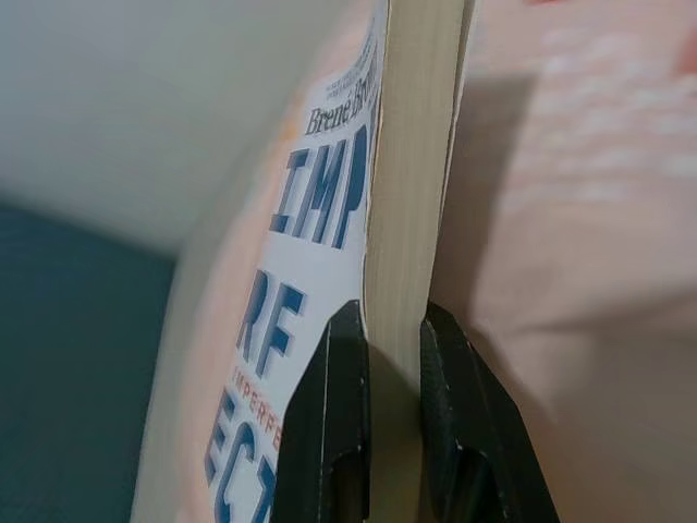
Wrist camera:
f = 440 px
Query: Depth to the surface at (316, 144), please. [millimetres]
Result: About 187 mm.
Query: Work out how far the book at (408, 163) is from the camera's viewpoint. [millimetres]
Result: It's roughly 83 mm from the lens.
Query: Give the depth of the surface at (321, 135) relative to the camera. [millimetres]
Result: Close to 183 mm.
